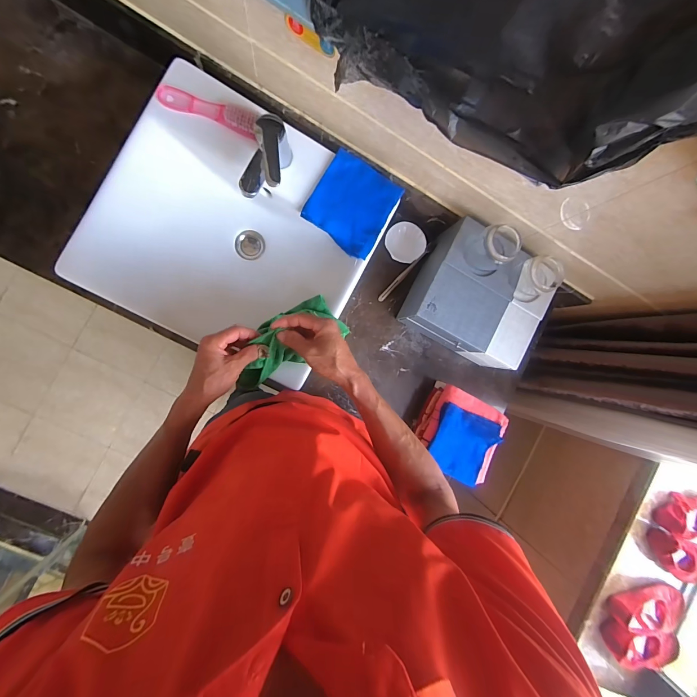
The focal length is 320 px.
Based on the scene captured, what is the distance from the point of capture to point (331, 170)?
0.589 meters

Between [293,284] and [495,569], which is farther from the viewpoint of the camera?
[293,284]

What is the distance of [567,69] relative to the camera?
32.0cm

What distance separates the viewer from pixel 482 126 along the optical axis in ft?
1.311

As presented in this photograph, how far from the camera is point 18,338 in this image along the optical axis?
1212 millimetres

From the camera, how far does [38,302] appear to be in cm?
119.7

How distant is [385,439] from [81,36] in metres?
0.991

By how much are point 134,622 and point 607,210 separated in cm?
72.6

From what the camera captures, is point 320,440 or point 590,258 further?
point 590,258

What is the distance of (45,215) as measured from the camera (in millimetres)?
640

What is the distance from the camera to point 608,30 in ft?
0.891

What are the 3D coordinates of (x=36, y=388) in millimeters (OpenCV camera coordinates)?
(-1179, 152, 1212)

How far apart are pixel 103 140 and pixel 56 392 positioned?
3.368ft

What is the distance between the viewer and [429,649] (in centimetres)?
20.2

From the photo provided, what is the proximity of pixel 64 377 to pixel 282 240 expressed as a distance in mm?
1153

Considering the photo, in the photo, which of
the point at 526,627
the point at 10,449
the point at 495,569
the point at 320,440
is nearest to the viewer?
the point at 526,627

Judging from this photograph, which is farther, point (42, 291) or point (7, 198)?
point (42, 291)

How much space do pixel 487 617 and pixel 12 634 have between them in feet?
1.201

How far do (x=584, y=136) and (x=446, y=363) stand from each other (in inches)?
20.29

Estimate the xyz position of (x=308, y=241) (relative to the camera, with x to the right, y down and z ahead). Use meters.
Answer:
(-0.084, -0.226, 0.678)

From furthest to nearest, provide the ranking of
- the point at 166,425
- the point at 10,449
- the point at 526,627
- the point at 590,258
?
the point at 10,449, the point at 590,258, the point at 166,425, the point at 526,627

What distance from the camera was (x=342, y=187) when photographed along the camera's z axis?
590mm

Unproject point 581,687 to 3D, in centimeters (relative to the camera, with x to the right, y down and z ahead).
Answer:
(14.9, 21.6, 20.4)
